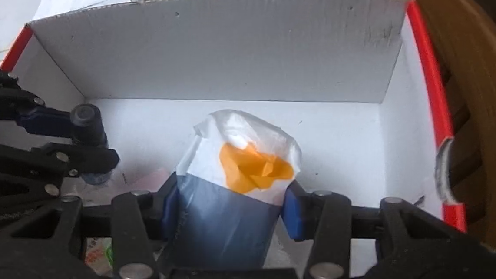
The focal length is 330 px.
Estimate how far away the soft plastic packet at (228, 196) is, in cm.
12.4
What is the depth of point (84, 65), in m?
0.25
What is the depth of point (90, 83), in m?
0.27
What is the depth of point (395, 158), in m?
0.19
